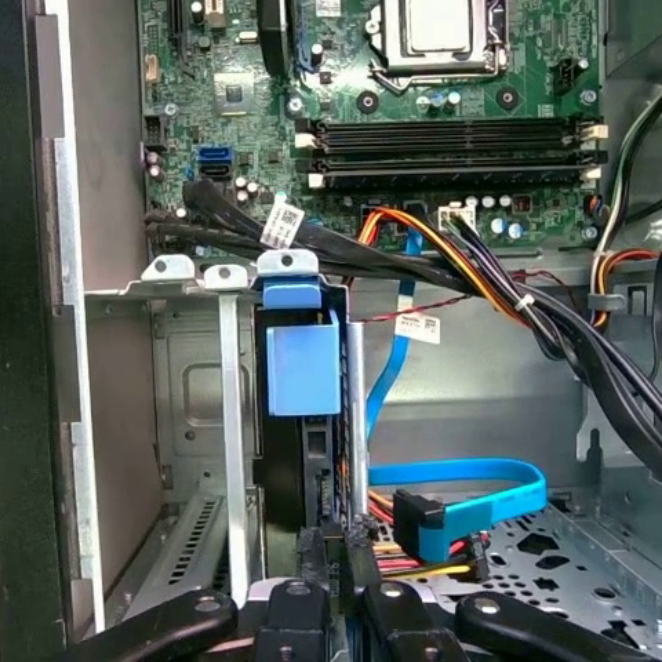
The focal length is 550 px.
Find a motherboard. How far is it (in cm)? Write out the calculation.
Location: (345, 106)
Endpoints: (145, 124), (600, 124)
Size in the image = 600 − 145 = 455 px
True size ≈ 23.4 cm
Distance = focal length × true size / size in the image = 550 × 23.4 / 455 = 28.3 cm
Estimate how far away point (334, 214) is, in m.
0.292
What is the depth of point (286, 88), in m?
0.289
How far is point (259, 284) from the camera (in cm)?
16.1
